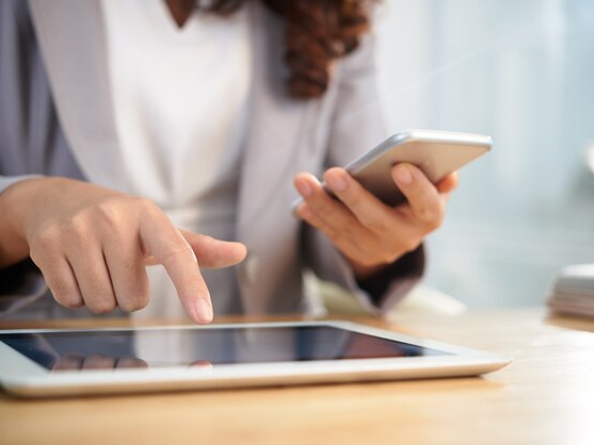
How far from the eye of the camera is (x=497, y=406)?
0.99 feet

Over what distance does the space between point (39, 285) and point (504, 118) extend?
1.45m

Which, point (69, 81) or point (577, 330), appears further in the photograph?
point (69, 81)

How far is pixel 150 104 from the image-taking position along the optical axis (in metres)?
0.84

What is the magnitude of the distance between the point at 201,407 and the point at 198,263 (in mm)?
181

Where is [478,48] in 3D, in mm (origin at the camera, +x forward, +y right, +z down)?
(1870, 474, -456)

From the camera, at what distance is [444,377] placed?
353 mm

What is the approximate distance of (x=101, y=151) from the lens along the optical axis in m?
0.75

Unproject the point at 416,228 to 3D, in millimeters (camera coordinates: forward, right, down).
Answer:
(633, 106, 5)

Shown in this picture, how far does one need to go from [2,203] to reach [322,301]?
647 mm

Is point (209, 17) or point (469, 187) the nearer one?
point (209, 17)

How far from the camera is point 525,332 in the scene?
567mm

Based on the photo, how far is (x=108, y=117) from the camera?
75 cm

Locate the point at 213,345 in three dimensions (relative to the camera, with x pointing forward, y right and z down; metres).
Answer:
(0.40, -0.05, 0.07)

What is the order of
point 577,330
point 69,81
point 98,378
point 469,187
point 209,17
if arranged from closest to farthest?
1. point 98,378
2. point 577,330
3. point 69,81
4. point 209,17
5. point 469,187

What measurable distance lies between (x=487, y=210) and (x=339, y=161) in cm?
104

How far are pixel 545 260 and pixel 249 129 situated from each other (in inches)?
41.5

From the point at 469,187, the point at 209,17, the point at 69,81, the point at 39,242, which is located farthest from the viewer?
the point at 469,187

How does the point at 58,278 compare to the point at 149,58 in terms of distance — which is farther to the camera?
the point at 149,58

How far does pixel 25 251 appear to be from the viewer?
0.56 meters

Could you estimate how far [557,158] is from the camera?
65.3 inches

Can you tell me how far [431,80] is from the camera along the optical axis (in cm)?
203

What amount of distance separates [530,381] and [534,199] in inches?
57.5
